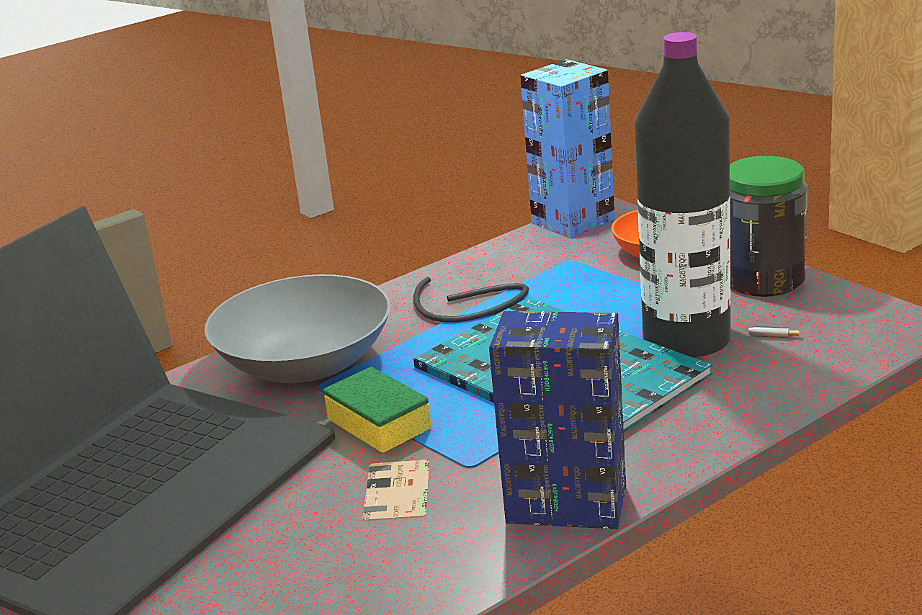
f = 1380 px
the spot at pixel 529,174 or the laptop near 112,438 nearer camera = laptop near 112,438
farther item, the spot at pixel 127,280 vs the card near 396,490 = spot at pixel 127,280
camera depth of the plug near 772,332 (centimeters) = 138
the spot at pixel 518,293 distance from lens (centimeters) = 153
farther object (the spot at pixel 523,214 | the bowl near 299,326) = spot at pixel 523,214
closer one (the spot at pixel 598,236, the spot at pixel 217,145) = spot at pixel 598,236
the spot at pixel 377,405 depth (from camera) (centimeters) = 127
